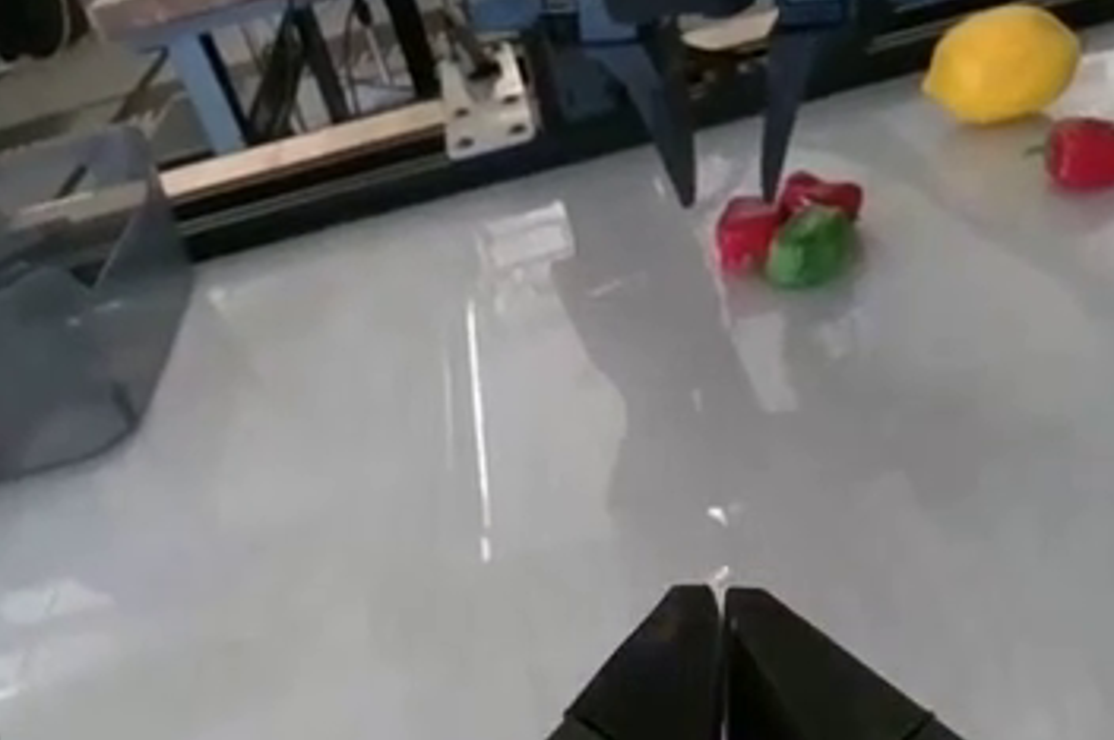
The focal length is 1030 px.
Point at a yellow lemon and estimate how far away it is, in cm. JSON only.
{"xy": [1001, 61], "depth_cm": 46.3}
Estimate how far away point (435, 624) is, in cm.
30.7
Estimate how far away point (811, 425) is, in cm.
34.3
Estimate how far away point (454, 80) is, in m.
0.656
